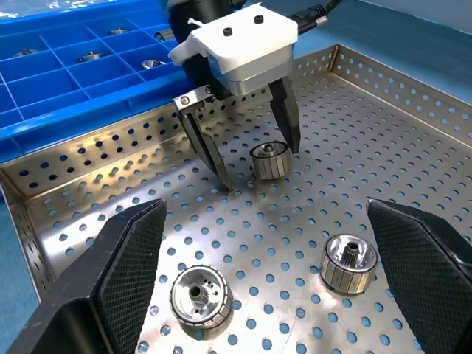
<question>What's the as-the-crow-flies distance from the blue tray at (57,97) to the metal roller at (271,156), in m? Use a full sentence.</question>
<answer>The actual distance between the blue tray at (57,97) and the metal roller at (271,156) is close to 0.202 m.</answer>
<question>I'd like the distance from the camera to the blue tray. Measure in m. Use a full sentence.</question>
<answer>The blue tray lies at roughly 0.264 m from the camera.</answer>
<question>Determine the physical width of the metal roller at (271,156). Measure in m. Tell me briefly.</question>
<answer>The metal roller at (271,156) is approximately 0.033 m in width.</answer>
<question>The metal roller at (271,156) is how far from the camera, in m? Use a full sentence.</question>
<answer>From the lens, the metal roller at (271,156) is about 0.246 m away.</answer>
